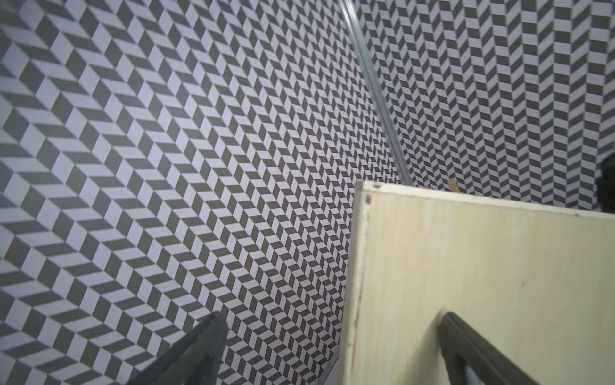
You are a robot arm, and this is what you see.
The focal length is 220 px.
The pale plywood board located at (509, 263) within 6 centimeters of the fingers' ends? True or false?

false

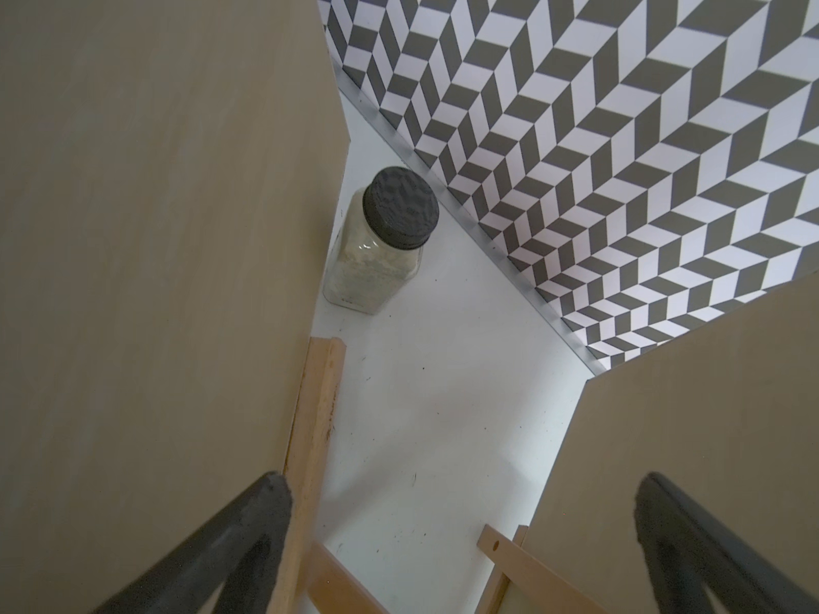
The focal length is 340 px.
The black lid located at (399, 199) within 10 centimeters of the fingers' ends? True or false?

false

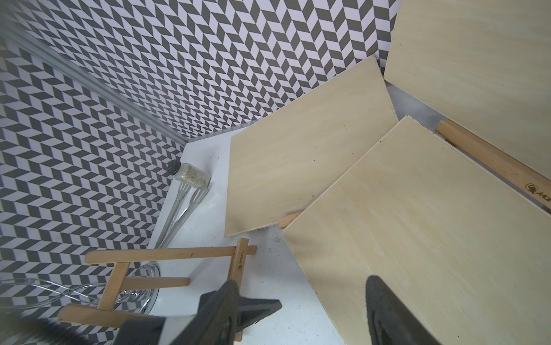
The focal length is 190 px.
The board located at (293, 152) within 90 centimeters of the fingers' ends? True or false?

true

